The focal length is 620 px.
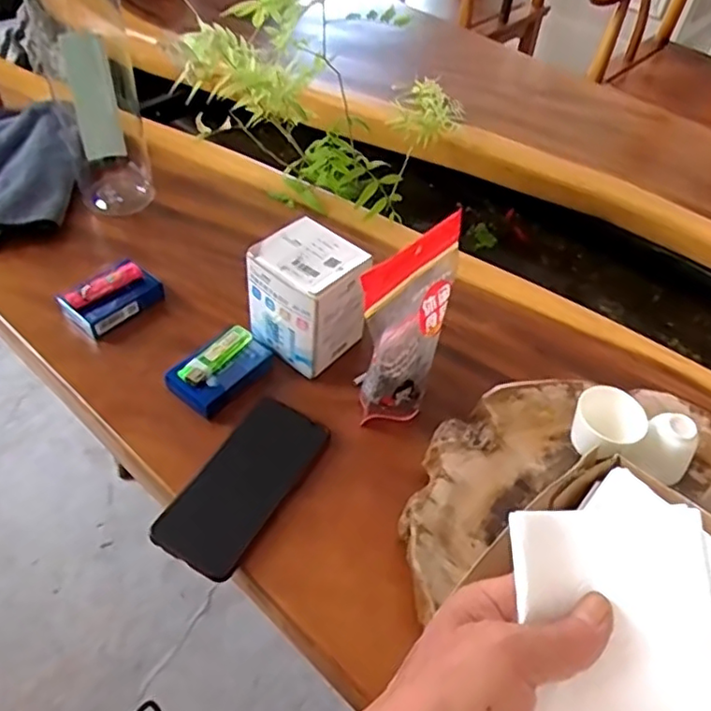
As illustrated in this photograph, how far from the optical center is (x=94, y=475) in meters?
1.336

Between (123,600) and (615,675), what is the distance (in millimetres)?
1112

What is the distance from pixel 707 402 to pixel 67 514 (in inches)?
45.85

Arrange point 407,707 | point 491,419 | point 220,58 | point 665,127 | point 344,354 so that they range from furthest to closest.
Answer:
point 665,127
point 220,58
point 344,354
point 491,419
point 407,707

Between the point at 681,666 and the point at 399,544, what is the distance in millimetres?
269

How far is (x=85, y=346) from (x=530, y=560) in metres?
0.514

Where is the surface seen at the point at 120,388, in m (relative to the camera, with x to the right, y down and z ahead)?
(-0.223, 0.031, 0.591)

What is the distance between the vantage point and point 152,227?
2.520ft

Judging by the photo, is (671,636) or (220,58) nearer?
(671,636)

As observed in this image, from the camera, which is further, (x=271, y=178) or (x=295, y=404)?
(x=271, y=178)

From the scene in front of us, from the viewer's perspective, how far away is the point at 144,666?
3.612 feet

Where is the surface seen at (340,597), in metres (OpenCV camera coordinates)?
(-0.011, 0.186, 0.481)

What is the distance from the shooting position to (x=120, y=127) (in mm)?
777

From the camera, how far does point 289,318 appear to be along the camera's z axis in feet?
1.911

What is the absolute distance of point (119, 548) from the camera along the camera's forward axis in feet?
4.085

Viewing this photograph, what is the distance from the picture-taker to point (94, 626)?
1.150 m

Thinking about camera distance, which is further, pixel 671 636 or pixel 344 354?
pixel 344 354

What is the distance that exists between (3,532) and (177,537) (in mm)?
944

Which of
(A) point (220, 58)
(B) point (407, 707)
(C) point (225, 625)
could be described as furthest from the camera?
(C) point (225, 625)

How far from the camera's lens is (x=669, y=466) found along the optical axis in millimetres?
501

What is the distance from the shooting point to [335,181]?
2.637 ft

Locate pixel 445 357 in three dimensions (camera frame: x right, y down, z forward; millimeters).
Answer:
(90, 2, 625)

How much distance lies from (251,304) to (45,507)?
909 mm
